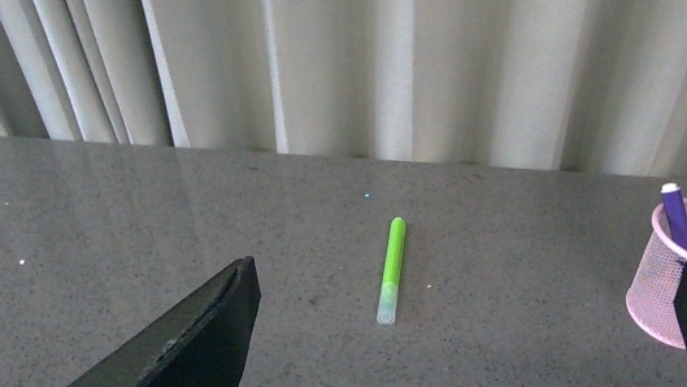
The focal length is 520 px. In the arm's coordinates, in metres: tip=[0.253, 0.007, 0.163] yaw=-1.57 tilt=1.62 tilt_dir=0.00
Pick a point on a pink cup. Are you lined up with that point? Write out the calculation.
Pink cup: at (659, 295)
Going straight down, the gripper lands: below the image
Error right in the image ≈ 0.200 m
Error up in the image ≈ 0.251 m
Image right, in the arm's axes = (cos(yaw), sin(yaw)) = (cos(-1.57), sin(-1.57)) = (0.001, -1.000)
Image up, in the arm's axes = (-sin(yaw), cos(yaw)) = (1.000, 0.001)
Move = error right * image right + error up * image up = 0.200 * (0.001, -1.000) + 0.251 * (1.000, 0.001) = (0.251, -0.200) m
Goal = tip + move = (0.253, 0.007) + (0.251, -0.200) = (0.504, -0.193) m
Distance to move = sqrt(0.251^2 + (-0.200)^2) = 0.321 m
Lined up (within 0.02 m)? 0.321 >= 0.02, so no
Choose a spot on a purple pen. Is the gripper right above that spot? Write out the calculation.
Purple pen: at (677, 220)
Going straight down, the gripper lands: below the image
Error right in the image ≈ 0.214 m
Error up in the image ≈ 0.279 m
Image right, in the arm's axes = (cos(yaw), sin(yaw)) = (cos(-1.57), sin(-1.57)) = (0.001, -1.000)
Image up, in the arm's axes = (-sin(yaw), cos(yaw)) = (1.000, 0.001)
Move = error right * image right + error up * image up = 0.214 * (0.001, -1.000) + 0.279 * (1.000, 0.001) = (0.279, -0.214) m
Goal = tip + move = (0.253, 0.007) + (0.279, -0.214) = (0.532, -0.207) m
Distance to move = sqrt(0.279^2 + (-0.214)^2) = 0.352 m
Lined up (within 0.02 m)? 0.352 >= 0.02, so no
